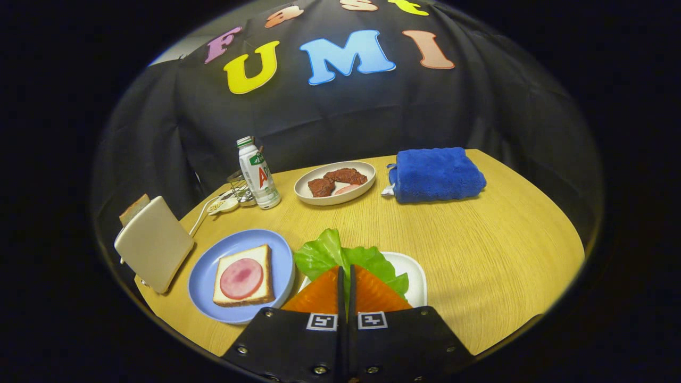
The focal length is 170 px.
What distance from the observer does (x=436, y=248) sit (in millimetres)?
198

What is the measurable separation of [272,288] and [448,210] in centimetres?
29.0

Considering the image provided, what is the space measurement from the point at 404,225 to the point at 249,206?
418mm

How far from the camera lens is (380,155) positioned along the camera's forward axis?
27.67 inches

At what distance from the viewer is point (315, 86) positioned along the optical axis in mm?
567

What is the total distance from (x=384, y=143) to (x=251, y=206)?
0.56 metres

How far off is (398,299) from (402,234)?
163 millimetres

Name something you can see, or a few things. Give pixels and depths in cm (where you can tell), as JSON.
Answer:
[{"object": "blue plate", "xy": [213, 266], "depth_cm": 21.5}, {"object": "bread", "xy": [243, 276], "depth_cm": 17.7}, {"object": "toaster", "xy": [154, 242]}, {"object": "white tray", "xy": [415, 276], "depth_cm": 15.0}]

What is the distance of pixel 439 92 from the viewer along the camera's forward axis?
506 mm

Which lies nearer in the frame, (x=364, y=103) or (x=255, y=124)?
(x=364, y=103)

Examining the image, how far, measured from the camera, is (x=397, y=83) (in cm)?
51.8

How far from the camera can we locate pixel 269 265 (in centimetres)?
20.4

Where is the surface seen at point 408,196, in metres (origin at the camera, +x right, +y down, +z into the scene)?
(0.109, -0.005, 0.292)

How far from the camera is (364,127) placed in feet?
2.11

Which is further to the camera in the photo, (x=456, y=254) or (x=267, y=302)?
(x=456, y=254)

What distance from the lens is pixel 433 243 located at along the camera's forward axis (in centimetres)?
20.7

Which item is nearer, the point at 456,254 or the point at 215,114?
the point at 456,254

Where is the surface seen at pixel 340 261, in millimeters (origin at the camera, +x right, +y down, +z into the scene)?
(-5, 66, 149)
